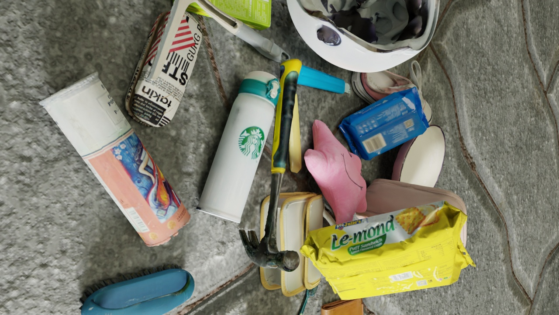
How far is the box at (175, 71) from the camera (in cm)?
52.9
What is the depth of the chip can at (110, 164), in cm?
49.3
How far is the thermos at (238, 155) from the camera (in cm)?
59.6
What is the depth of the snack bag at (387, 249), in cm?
63.7
